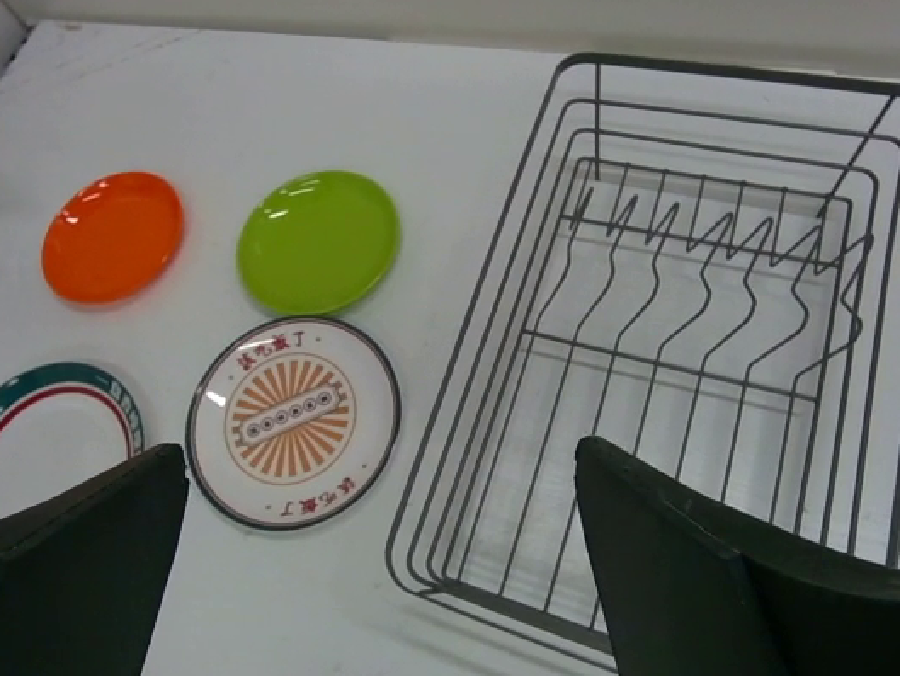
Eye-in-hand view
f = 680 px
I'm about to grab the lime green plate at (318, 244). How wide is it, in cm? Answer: 14.9
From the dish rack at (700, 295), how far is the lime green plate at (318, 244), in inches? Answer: 12.7
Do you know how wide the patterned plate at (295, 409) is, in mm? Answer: 174
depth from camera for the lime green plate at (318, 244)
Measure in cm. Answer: 60.6
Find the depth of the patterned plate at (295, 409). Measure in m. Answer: 0.543
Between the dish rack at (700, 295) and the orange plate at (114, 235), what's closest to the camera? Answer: dish rack
